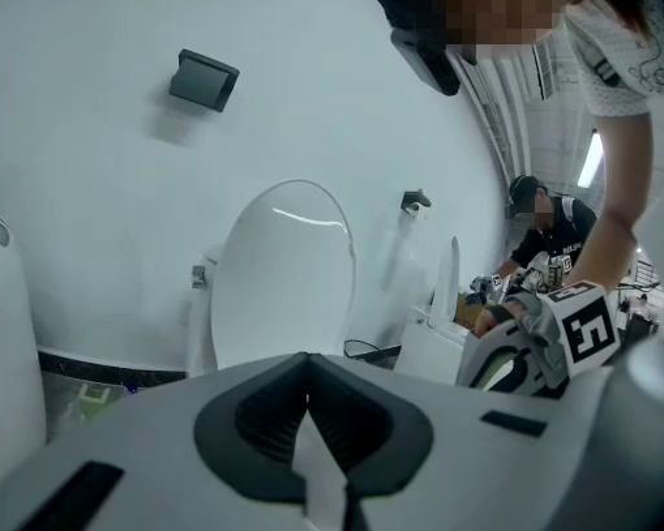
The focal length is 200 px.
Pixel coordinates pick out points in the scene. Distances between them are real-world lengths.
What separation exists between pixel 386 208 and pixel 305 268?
2.360 ft

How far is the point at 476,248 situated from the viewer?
90.24 inches

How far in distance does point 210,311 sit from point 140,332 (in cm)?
44.5

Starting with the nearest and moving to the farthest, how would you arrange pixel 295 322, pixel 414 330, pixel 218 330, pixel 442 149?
pixel 218 330 < pixel 295 322 < pixel 414 330 < pixel 442 149

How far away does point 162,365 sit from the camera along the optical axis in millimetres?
510

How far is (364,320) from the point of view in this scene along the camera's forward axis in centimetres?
113.4

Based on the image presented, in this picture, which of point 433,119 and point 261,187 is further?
point 433,119

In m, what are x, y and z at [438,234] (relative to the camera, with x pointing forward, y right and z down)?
(1.446, 0.828, -0.235)

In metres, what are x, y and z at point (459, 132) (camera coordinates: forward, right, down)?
(1.371, 1.129, -1.114)

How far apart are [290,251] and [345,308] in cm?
22.3

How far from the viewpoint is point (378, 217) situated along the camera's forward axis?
0.975m

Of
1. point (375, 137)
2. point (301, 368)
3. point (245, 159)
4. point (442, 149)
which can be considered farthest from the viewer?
point (442, 149)

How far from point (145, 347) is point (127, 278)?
0.835ft

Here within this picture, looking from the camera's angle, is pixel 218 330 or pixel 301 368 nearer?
pixel 301 368

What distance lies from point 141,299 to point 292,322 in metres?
0.491

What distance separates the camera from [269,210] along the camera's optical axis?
368 mm

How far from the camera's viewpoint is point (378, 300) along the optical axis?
116.8 centimetres

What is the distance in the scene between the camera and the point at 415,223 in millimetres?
1201

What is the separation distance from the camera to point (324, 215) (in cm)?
46.1

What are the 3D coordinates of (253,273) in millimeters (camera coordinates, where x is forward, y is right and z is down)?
(359, -150, 16)

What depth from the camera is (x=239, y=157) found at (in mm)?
517

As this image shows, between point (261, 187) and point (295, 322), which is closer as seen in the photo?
point (295, 322)

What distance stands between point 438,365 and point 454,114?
1.843 meters
